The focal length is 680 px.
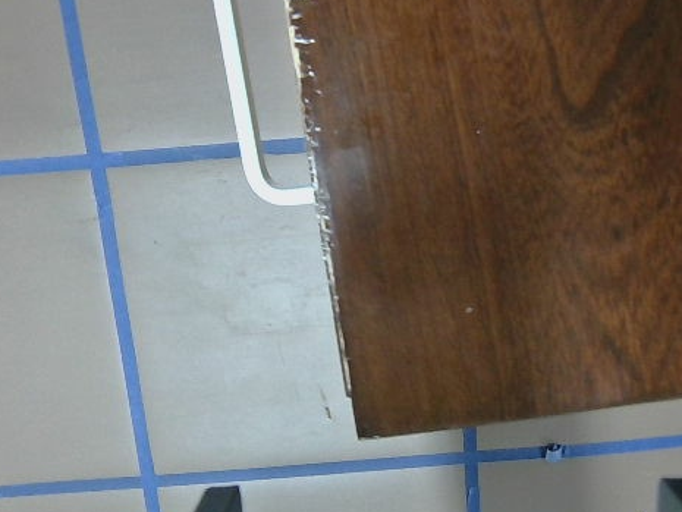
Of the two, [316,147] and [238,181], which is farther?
[238,181]

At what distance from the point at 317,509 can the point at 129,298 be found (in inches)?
8.21

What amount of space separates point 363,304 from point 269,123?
233 millimetres

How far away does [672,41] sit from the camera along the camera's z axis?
0.749 ft

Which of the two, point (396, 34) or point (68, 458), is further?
point (68, 458)

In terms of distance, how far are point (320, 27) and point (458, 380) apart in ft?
0.459

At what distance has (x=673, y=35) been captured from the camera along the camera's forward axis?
228 millimetres

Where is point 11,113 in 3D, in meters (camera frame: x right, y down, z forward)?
(-0.217, -0.094, 0.465)

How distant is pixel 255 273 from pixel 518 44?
0.940 ft

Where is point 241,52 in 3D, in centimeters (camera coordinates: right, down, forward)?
(-4.3, -8.9, 29.9)

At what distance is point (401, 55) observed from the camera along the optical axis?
0.237 m

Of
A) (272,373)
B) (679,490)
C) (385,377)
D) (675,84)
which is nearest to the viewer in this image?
(679,490)

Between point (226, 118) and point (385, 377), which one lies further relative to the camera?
point (226, 118)

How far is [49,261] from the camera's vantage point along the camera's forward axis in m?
0.485

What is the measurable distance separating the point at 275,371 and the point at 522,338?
0.270 meters

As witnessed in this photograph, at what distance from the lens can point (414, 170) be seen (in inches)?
9.64

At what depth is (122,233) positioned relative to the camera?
0.478m

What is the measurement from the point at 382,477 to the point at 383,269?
300 millimetres

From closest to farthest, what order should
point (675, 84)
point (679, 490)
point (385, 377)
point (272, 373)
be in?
point (679, 490)
point (675, 84)
point (385, 377)
point (272, 373)

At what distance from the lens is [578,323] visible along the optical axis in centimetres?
25.2

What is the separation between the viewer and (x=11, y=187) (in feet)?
1.560

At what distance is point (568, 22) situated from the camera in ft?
0.754

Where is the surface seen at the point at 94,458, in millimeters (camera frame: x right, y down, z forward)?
(-180, 149, 515)
